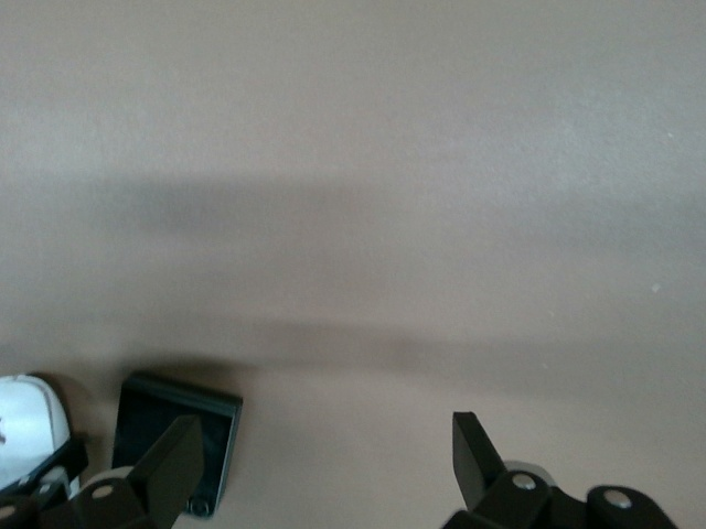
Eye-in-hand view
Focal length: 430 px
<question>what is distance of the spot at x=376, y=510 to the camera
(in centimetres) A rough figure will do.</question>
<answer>27 centimetres</answer>
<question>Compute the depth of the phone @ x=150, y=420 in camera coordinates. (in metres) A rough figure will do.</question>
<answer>0.25 metres</answer>
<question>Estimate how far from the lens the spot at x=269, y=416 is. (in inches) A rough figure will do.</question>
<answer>10 inches</answer>
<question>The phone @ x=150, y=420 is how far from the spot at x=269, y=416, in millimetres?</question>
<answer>70 millimetres</answer>
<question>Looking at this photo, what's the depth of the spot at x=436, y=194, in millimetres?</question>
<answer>233 millimetres</answer>
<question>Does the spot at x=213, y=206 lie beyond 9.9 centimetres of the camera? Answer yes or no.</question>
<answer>yes</answer>
